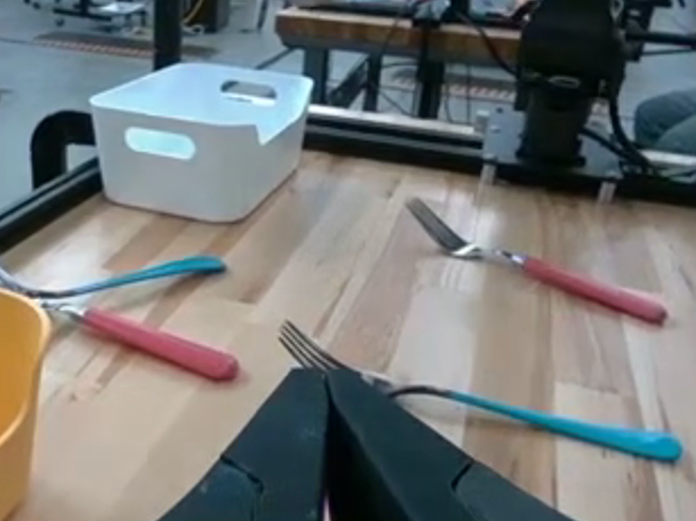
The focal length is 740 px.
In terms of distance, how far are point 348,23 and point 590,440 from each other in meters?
1.464

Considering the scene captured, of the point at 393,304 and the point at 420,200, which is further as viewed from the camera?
the point at 420,200

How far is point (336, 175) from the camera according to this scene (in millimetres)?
693

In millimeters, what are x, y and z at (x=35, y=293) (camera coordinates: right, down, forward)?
(-191, 20, 428)

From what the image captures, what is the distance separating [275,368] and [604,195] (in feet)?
1.396

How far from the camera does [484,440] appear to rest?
0.361 m

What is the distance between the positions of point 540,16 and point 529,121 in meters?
0.098

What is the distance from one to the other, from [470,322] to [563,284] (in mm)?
93

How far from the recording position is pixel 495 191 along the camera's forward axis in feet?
2.275

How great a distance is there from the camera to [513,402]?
392mm

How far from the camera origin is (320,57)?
1.833 metres

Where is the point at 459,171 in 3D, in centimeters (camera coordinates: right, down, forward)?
(10.6, -8.7, 74.0)

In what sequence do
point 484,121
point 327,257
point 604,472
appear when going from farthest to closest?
point 484,121, point 327,257, point 604,472

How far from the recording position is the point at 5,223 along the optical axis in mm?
488

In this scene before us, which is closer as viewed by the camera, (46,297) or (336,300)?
(46,297)

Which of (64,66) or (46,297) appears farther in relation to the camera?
(64,66)

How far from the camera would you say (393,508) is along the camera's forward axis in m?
0.070

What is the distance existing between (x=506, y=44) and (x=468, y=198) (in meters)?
1.016

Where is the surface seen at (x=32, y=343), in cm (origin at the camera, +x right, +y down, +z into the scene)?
(-12.0, 3.1, 26.6)

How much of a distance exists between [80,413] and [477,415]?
196 millimetres

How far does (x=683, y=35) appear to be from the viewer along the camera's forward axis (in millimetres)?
1759

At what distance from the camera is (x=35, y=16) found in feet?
16.059

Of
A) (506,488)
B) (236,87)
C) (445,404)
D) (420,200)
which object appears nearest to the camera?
(506,488)
